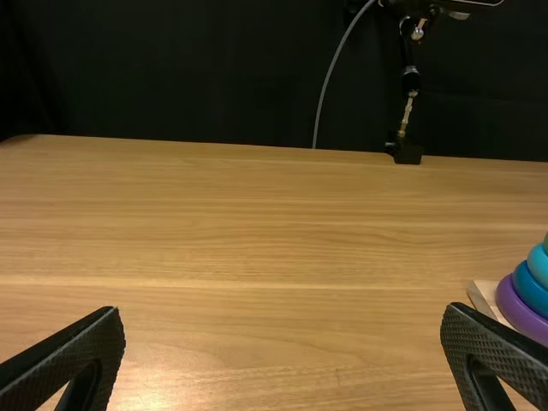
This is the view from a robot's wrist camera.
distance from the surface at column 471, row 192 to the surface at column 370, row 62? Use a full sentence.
Measured point to point, the surface at column 471, row 192 and the surface at column 370, row 62 are 31.3 centimetres apart.

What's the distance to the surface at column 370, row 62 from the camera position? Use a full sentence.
The camera is separated from the surface at column 370, row 62 by 64.8 centimetres.

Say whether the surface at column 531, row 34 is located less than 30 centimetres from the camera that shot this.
No

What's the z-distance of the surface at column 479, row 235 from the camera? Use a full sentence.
The scene depth at the surface at column 479, row 235 is 40.8 centimetres.

